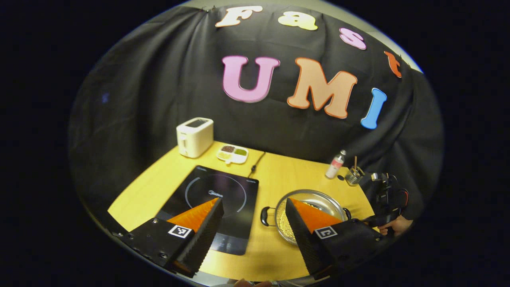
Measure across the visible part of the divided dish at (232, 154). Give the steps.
Real size ~ 16.5 cm
Edge pixels: (216, 154), (248, 154)
Apparent size = 248 - 216 = 32 px
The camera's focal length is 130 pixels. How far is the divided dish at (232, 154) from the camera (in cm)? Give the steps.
Depth = focal length * real size / apparent size = 130 * 16.5 / 32 = 67.0 cm
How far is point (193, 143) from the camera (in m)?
0.53
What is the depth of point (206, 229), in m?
0.08
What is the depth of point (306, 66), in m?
0.46
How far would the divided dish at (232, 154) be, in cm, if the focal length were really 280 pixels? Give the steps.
Depth = focal length * real size / apparent size = 280 * 16.5 / 32 = 144.4 cm
